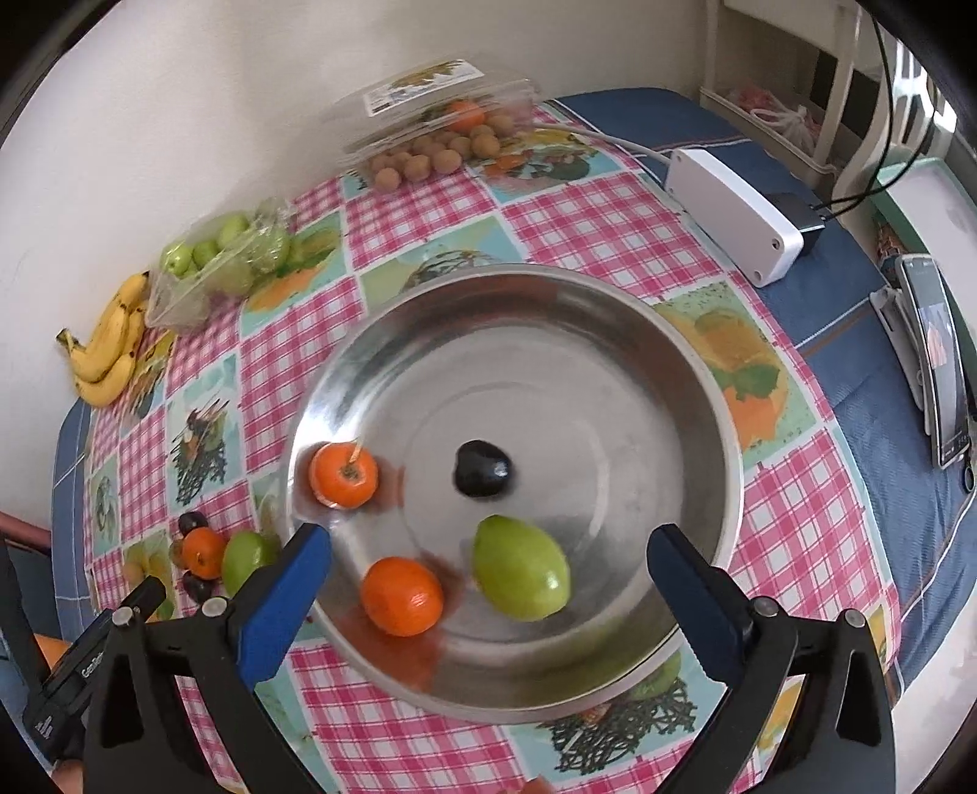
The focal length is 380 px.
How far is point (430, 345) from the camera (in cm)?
22.4
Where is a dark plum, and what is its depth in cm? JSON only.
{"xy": [482, 468], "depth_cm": 17.8}
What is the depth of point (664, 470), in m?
0.177
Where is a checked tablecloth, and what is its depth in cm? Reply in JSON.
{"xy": [610, 225], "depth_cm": 23.8}
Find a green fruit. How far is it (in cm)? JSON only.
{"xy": [521, 568], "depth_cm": 14.7}
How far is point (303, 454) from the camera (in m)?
0.196
